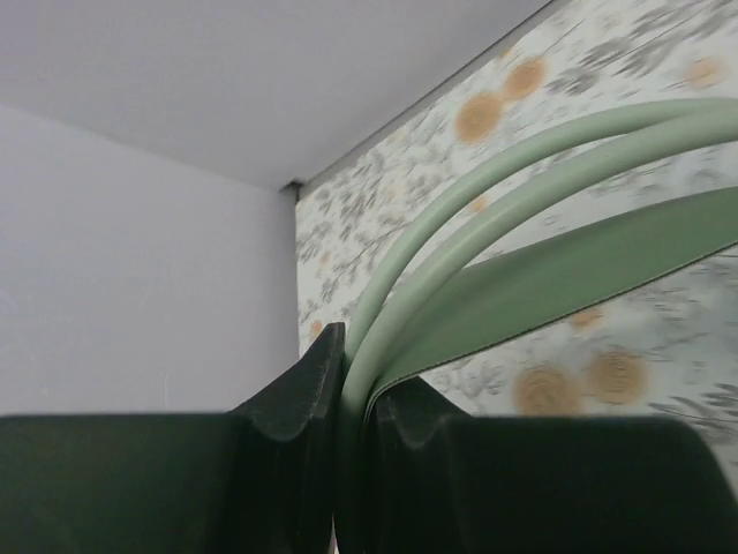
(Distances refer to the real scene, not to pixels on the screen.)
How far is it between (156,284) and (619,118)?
0.412m

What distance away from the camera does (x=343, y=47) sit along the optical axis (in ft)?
1.163

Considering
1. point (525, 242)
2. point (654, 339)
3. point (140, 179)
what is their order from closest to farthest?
point (654, 339), point (525, 242), point (140, 179)

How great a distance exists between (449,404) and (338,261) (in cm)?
34.9

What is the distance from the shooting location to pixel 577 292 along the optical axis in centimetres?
9.1

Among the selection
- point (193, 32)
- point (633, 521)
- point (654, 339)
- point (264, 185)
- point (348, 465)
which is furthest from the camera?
point (264, 185)

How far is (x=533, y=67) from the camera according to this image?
11.86 inches

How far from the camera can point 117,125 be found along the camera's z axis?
418mm

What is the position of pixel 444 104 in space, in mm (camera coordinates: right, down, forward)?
(67, -141, 359)

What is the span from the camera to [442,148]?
0.353m

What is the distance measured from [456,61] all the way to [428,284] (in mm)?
335

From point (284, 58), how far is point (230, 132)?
10.9 cm

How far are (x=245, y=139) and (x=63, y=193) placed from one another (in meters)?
0.169

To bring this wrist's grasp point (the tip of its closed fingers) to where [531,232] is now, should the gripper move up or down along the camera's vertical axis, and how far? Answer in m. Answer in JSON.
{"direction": "up", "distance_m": 0.048}

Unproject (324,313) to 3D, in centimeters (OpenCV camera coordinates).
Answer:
(-3.4, 3.1, 43.2)

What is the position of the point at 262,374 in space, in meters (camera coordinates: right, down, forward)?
(-0.099, 0.095, 0.460)

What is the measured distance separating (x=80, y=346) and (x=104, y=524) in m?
0.398

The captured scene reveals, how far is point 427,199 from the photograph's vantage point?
0.355m

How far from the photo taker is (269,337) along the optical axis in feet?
1.570

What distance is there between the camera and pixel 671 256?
87 mm

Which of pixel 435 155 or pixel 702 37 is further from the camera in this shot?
pixel 435 155

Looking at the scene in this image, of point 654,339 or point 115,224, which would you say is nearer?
point 654,339

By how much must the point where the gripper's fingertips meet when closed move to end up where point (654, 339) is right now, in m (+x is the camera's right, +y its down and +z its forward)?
(0.146, 0.011, 0.071)

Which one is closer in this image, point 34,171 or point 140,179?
point 34,171

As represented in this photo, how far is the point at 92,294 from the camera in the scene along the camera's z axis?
38.2 cm

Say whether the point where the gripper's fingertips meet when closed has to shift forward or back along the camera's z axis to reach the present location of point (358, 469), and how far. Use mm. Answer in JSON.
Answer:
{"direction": "back", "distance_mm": 59}

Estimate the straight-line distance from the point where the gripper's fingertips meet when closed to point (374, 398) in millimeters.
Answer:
61
